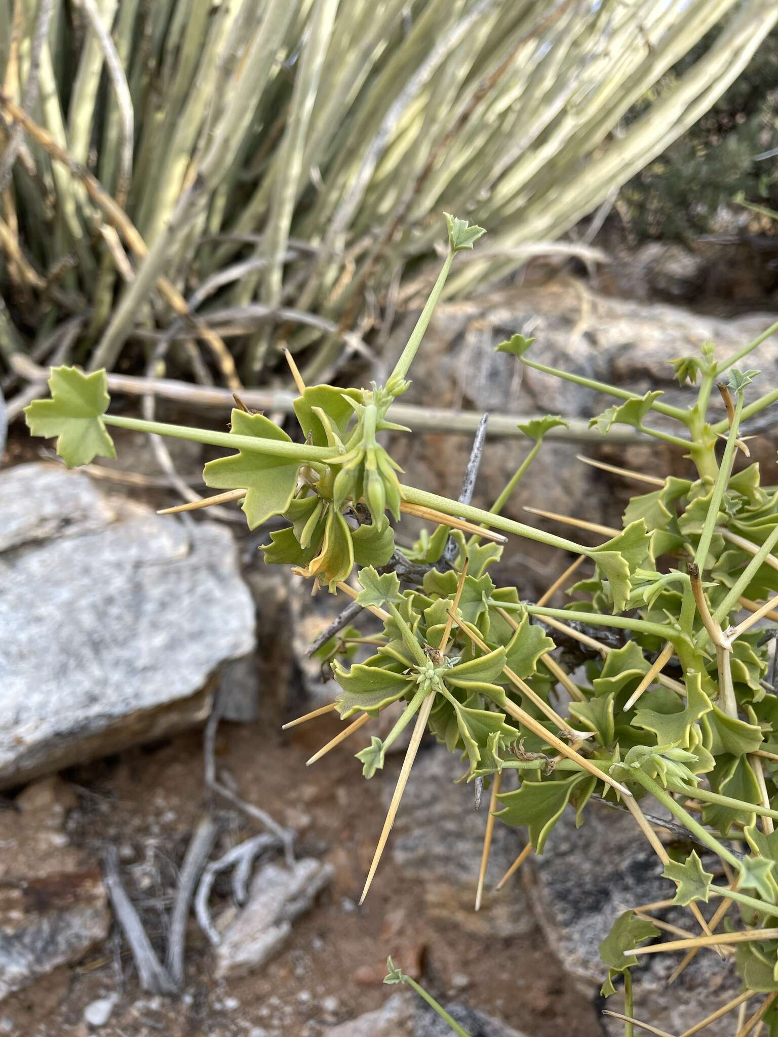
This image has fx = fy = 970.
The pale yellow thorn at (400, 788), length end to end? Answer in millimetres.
42 millimeters.
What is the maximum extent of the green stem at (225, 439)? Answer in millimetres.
40 millimeters.
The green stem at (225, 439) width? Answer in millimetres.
2 millimeters.
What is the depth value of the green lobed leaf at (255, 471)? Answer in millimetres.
172 millimeters.
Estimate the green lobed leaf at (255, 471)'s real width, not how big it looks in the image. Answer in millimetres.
20 millimeters.
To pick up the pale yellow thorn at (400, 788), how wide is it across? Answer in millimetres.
2 millimeters.
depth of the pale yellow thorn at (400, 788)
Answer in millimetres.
187 millimeters.
